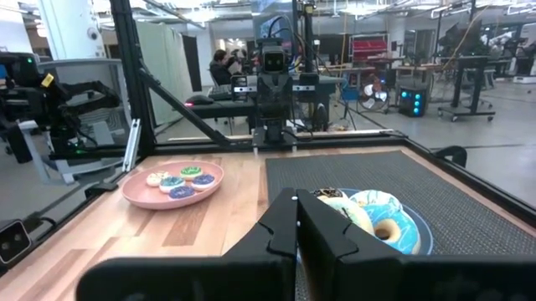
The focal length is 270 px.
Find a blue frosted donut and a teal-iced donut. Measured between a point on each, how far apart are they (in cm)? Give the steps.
Blue frosted donut: at (182, 191), depth ≈ 50.1 cm
Teal-iced donut: at (394, 224), depth ≈ 32.3 cm
Gap in the image plane ≈ 30.7 cm
Depth gap = 50.1 − 32.3 = 17.8 cm
Total distance = √(gap in the image plane² + depth gap²) = √(30.7² + 17.8²) = 35.5 cm
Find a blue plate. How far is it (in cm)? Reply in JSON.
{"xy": [427, 238], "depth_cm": 32.6}
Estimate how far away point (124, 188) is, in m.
0.516
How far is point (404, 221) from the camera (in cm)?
32.0
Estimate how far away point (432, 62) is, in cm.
387.4
